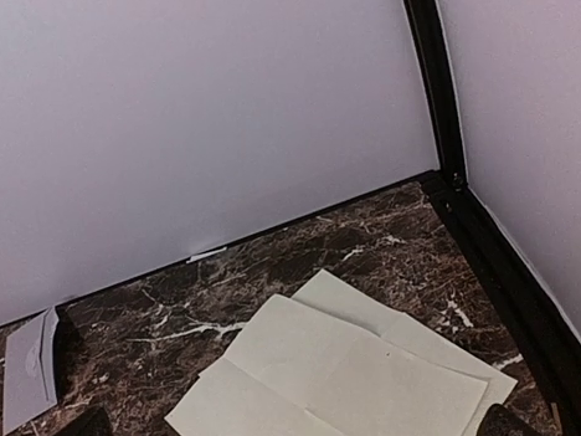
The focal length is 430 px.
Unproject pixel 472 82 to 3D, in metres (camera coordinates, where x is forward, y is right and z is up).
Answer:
(0.432, 0.204, 0.152)

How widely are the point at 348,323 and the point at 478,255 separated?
0.520 ft

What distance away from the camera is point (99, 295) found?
24.12 inches

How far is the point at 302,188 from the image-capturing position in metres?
0.583

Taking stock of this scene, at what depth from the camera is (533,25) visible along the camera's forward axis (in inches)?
10.53

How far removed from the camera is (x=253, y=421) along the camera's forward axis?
361 millimetres

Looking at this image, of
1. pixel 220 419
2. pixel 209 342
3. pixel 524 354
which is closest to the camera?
pixel 524 354

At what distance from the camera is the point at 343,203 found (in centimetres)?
58.2

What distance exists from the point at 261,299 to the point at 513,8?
0.397 metres

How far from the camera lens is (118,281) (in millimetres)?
644

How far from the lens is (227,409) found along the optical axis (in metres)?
0.382

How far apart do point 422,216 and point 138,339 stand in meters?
0.386

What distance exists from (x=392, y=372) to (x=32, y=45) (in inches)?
21.28

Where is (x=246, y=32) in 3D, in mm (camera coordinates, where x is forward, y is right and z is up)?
(460, -51, 214)

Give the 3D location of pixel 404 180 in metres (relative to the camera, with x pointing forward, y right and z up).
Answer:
(0.588, 0.161, 0.053)

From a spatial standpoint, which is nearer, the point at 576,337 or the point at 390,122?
the point at 576,337

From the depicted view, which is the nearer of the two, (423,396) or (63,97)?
(423,396)

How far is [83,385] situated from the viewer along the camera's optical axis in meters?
0.470

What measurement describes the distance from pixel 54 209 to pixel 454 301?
542 mm

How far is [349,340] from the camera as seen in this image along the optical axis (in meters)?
0.394

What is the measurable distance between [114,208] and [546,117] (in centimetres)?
53.7

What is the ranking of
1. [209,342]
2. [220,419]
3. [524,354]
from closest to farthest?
[524,354] < [220,419] < [209,342]

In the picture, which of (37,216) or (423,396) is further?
(37,216)
